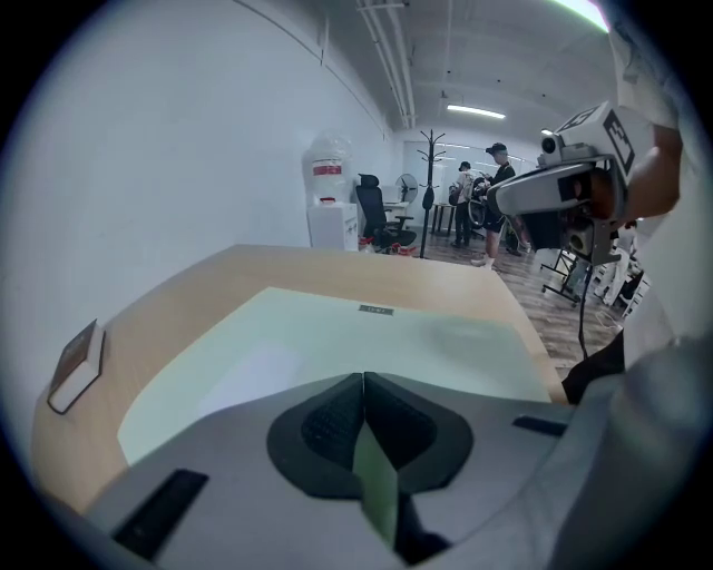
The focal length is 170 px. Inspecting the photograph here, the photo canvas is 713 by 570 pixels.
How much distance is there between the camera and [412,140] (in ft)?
11.175

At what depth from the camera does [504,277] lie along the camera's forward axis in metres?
2.084

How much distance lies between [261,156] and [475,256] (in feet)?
10.658

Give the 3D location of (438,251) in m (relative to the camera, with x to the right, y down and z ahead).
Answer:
(1.405, -0.626, 2.782)

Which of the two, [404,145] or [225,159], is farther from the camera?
[404,145]

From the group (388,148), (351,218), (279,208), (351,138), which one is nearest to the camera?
(279,208)

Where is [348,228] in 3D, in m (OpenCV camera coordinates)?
(-0.081, -0.426, 1.201)

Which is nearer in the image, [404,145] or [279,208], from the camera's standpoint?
[279,208]

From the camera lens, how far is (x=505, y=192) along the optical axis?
0.323 ft

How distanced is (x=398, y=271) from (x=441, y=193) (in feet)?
15.586

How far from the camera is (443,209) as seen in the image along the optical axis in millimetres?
3609

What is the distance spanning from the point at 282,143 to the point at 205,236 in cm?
71.0

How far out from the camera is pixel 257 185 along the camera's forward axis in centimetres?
71.0

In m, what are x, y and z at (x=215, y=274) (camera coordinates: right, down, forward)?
(-0.431, -0.036, 0.414)

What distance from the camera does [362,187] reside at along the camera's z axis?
5.805ft

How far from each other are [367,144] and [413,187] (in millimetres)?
2320

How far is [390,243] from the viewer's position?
183.9 cm

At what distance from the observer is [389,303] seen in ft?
0.960

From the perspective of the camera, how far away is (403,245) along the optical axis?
1.822 metres

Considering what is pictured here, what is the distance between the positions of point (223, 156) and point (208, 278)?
563mm

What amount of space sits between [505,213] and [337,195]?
119.3cm

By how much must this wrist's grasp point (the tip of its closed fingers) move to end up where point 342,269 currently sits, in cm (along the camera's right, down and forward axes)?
(-4.9, -9.3, 29.9)

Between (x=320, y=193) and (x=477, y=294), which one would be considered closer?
(x=477, y=294)

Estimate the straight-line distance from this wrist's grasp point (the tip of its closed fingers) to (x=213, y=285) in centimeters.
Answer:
46.7

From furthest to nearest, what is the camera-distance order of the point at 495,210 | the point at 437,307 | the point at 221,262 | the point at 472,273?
the point at 221,262 → the point at 472,273 → the point at 437,307 → the point at 495,210

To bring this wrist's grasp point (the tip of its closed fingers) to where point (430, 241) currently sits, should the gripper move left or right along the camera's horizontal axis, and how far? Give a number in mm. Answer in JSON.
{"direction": "right", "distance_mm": 1470}
